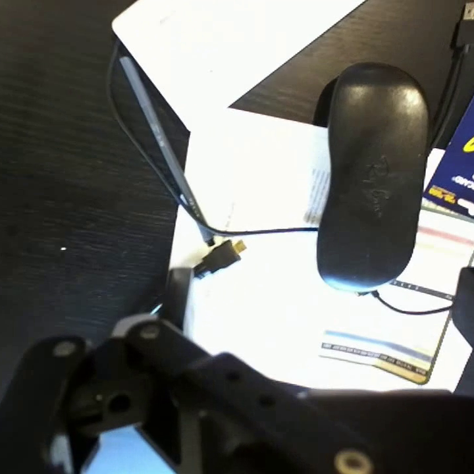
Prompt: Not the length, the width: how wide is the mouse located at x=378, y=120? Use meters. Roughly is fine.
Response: Somewhere near 0.06 meters.

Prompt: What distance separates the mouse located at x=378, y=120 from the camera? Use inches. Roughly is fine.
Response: The camera is 13 inches from the mouse located at x=378, y=120.

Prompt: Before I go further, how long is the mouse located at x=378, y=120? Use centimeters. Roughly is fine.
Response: around 17 centimeters

